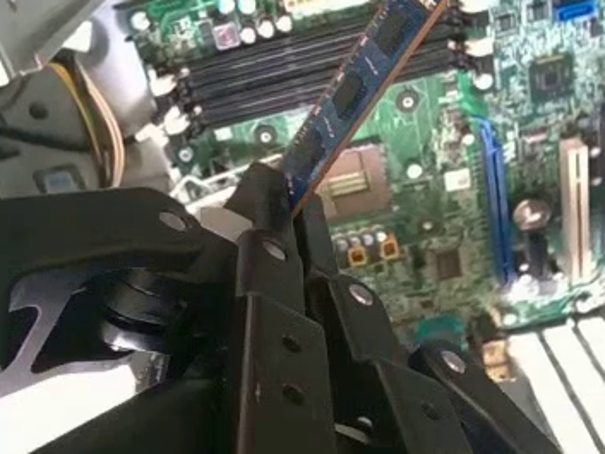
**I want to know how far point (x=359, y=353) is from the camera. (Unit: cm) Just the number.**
10.4

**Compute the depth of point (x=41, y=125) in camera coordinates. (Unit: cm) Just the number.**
35.6

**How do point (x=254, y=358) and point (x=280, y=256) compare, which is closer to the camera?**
point (x=254, y=358)

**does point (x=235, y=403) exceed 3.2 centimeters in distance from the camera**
yes

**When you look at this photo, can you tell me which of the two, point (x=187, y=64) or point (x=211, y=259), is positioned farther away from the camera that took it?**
point (x=187, y=64)

